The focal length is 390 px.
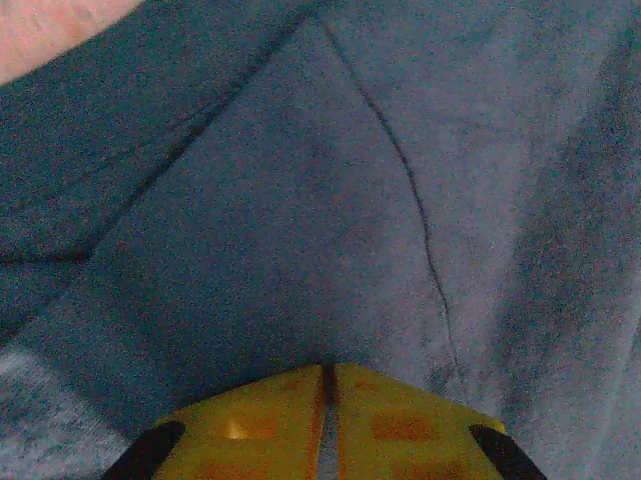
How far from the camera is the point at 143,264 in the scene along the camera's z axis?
2.87 inches

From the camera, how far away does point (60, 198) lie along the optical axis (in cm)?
6.8

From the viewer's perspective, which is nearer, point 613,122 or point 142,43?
point 142,43

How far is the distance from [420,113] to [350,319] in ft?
0.16

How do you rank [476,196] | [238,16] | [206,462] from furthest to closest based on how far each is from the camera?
[476,196]
[238,16]
[206,462]

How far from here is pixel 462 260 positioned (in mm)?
98

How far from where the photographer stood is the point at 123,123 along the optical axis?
7.1 centimetres

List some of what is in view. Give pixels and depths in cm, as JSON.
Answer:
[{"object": "blue cloth", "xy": [300, 200], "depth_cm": 8.3}]

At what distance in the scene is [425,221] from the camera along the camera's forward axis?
9.6 cm

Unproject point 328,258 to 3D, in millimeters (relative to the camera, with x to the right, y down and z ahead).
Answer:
(2, 4, 87)

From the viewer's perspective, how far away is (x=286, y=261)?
0.275 ft

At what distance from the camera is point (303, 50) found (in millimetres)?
79

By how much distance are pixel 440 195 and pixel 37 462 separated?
0.329ft

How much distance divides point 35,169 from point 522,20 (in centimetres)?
11.2

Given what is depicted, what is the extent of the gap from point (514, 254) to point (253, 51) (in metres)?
0.08

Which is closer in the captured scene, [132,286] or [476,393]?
[132,286]

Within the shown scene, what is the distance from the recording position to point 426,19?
8.7cm

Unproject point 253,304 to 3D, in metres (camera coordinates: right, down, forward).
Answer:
(-0.014, 0.014, 0.082)
